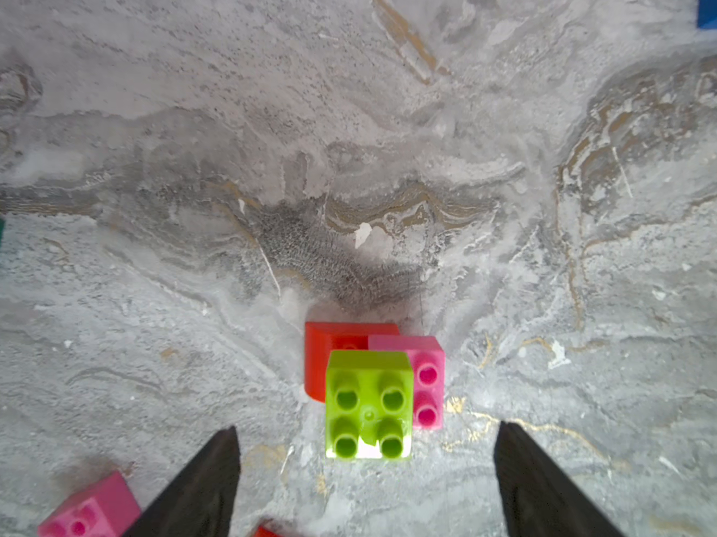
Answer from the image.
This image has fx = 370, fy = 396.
Would you mind estimating how wide the lime green lego brick seen at (368, 377) is?
Answer:
1.2 inches
Estimate how far from the lens the lime green lego brick seen at (368, 377) is.
Answer:
5.2 inches
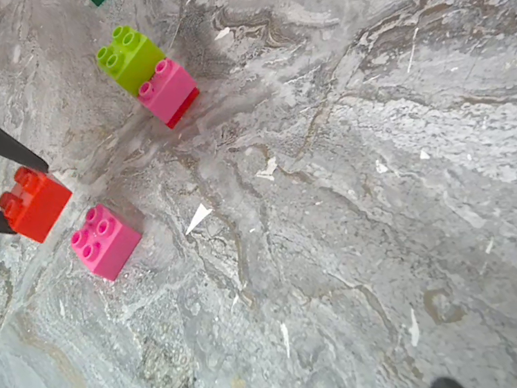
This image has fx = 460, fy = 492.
Would you mind estimating how wide the pink brick seen at (104, 243) is?
Answer:
1.4 inches
Estimate how far from the lens the pink brick seen at (104, 243) is.
Answer:
11.3 inches
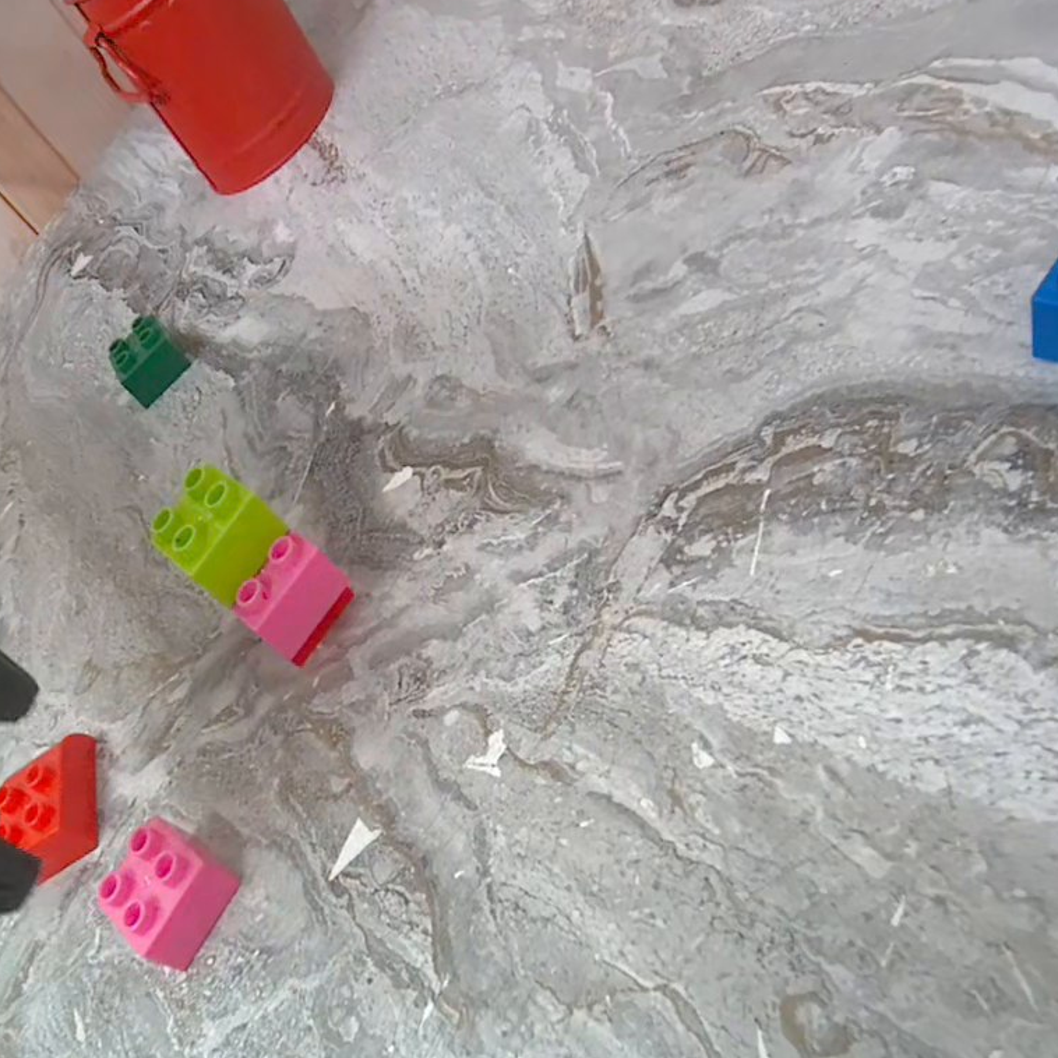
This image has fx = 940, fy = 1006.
Estimate how far from the lens the pink brick seen at (169, 893) is.
Answer:
11.5 inches
